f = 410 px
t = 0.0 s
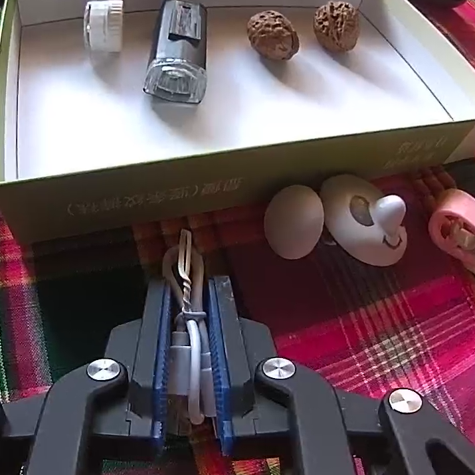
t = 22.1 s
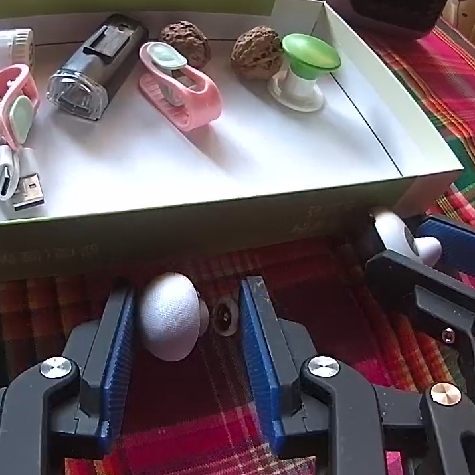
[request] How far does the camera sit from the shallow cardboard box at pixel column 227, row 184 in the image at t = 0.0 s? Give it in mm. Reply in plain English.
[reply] The camera sees the shallow cardboard box at pixel column 227, row 184 in the image at t = 0.0 s at a depth of 138 mm.
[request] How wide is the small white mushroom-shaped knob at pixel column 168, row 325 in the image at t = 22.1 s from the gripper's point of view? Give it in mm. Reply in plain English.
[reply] The real-world width of the small white mushroom-shaped knob at pixel column 168, row 325 in the image at t = 22.1 s is close to 20 mm.
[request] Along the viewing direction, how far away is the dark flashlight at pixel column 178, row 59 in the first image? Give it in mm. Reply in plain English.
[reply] In camera coordinates, the dark flashlight at pixel column 178, row 59 in the first image has a depth of 173 mm.
